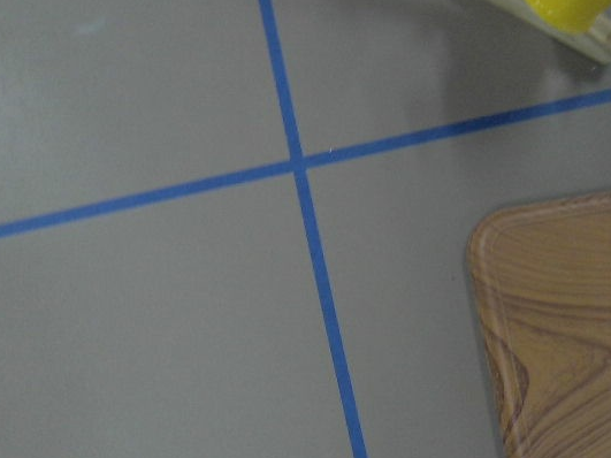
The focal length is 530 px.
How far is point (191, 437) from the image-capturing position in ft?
1.324

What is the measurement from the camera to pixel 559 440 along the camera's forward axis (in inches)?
15.32

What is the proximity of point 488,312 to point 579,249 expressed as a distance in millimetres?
82

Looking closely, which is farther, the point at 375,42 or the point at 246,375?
the point at 375,42

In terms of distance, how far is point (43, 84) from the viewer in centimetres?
43.7

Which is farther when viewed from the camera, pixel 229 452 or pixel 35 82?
pixel 35 82

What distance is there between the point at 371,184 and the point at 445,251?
78 mm

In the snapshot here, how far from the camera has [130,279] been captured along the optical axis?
1.371 feet

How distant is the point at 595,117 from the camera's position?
0.423 metres

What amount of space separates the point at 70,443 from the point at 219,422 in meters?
0.116

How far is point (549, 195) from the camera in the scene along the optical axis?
0.417m

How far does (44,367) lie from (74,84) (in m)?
0.228

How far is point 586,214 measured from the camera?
40.4 centimetres

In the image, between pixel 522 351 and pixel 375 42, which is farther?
pixel 375 42

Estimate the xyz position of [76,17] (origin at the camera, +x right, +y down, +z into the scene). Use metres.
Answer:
(-0.188, -0.173, 0.442)

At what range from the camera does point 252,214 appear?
0.421 metres

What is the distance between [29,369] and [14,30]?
277 millimetres

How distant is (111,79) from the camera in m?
0.436

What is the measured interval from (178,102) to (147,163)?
5.5cm

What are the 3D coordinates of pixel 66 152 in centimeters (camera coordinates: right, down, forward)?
(-19.2, -6.2, 43.0)

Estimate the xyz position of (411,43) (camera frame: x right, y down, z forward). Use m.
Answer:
(0.085, -0.149, 0.433)
